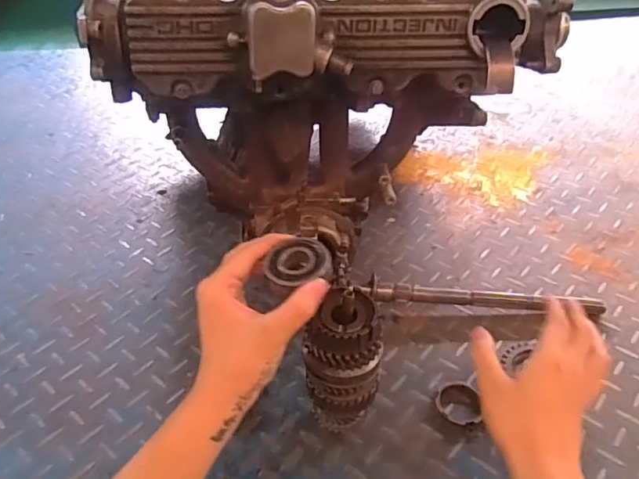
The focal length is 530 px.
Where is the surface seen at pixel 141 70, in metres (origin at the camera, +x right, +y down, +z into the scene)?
(-0.167, -0.159, 0.486)

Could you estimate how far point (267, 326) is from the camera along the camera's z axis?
380 millimetres

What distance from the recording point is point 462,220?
2.592 feet

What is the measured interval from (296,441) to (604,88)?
3.101 ft

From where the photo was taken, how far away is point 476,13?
490 millimetres

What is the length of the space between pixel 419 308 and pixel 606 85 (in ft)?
2.37

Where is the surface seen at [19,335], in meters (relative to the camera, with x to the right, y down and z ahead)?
(-0.365, 0.117, 0.621)

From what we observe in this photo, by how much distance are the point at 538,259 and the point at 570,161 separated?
25.6 cm

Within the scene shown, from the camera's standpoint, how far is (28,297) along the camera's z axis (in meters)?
0.67

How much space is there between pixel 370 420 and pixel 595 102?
31.75 inches

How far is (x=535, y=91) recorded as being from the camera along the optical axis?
1053 millimetres

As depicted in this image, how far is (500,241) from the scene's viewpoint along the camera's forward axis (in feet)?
2.47

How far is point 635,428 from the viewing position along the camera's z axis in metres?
0.54

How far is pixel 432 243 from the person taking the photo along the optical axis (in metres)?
0.75

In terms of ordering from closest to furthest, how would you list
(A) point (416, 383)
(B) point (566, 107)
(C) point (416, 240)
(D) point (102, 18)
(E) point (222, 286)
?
(E) point (222, 286) < (D) point (102, 18) < (A) point (416, 383) < (C) point (416, 240) < (B) point (566, 107)

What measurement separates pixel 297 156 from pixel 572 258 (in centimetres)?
39.2

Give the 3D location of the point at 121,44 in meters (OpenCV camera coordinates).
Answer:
(-0.180, -0.178, 0.472)

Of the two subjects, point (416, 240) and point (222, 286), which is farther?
point (416, 240)

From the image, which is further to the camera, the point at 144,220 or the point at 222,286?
the point at 144,220

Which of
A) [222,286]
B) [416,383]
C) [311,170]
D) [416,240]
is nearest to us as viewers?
[222,286]

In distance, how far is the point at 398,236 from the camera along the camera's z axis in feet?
2.50

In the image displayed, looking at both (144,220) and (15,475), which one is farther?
(144,220)

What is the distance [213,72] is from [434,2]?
0.21 metres
